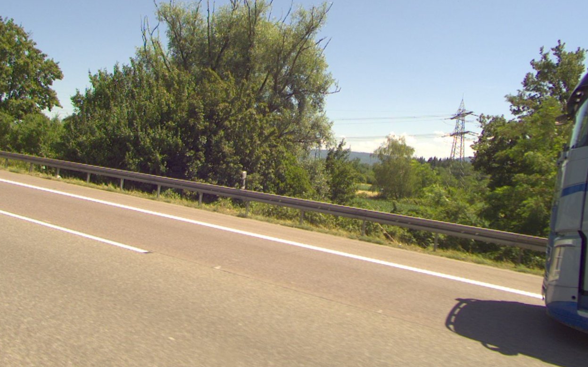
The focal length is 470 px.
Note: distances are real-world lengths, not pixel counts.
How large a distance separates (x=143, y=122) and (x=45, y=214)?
11186 millimetres

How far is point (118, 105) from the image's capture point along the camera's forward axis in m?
21.6

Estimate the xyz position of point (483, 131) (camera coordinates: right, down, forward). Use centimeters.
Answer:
(1233, -329, 3135)

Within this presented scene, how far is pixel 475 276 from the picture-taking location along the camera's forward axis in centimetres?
949

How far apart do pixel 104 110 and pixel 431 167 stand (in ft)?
48.1

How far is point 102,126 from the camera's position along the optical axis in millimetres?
22472

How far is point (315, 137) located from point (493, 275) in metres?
20.2

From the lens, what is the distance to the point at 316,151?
3009 centimetres

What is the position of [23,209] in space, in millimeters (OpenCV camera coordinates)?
(-5977, 554, 9897)

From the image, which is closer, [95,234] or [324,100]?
[95,234]

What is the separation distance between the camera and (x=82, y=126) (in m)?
22.2

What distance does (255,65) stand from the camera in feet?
86.5

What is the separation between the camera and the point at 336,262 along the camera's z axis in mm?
8802

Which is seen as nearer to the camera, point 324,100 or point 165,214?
point 165,214

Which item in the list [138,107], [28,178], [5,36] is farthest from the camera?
[5,36]

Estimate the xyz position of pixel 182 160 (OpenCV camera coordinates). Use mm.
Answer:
(-4810, -945, 19708)

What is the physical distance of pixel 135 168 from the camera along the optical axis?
19.1m

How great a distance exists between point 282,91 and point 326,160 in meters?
7.36

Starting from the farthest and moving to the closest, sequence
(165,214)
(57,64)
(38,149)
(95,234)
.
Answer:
(57,64) → (38,149) → (165,214) → (95,234)

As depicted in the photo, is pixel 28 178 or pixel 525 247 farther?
pixel 28 178

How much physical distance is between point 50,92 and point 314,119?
20.8 metres

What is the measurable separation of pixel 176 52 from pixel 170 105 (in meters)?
8.17

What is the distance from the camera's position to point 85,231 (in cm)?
829
